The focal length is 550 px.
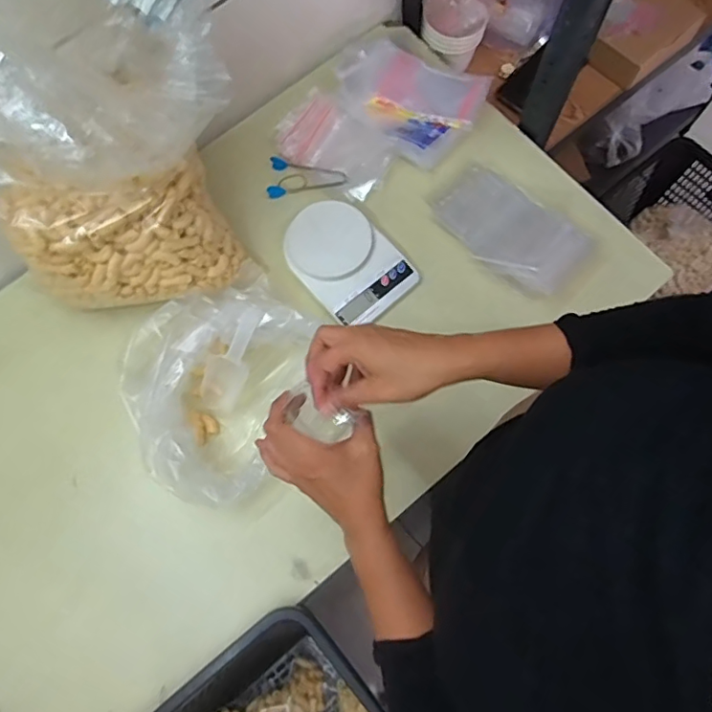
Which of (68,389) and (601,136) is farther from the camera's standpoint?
(601,136)

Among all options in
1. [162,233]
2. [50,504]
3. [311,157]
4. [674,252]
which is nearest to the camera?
[162,233]

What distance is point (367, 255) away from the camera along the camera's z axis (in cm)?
75.2

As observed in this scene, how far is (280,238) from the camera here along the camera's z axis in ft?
2.585

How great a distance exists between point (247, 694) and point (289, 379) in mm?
552

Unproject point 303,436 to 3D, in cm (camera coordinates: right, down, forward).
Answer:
(-4.7, 7.2, 48.8)

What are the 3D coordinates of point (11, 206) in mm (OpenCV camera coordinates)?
(-389, -169, 618)

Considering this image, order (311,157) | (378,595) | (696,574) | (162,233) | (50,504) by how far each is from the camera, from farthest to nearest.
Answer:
(311,157), (50,504), (162,233), (378,595), (696,574)

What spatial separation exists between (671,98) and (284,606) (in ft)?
5.238

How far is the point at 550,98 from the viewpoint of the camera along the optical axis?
0.749m

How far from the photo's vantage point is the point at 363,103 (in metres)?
0.811

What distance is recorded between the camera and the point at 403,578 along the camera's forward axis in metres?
0.467

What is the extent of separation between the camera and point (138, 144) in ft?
1.657

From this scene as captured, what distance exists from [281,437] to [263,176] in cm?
46.6

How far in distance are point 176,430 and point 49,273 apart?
234 mm

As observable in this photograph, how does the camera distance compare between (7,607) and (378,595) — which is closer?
(378,595)

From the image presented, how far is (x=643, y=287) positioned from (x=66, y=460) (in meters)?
0.801

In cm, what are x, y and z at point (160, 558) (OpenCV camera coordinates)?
(-25.3, 26.1, 70.6)

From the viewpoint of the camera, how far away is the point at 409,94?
79.4 cm

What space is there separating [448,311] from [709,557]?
54.1cm

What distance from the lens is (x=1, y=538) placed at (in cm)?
70.7

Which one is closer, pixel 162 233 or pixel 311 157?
pixel 162 233

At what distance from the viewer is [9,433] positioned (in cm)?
73.3
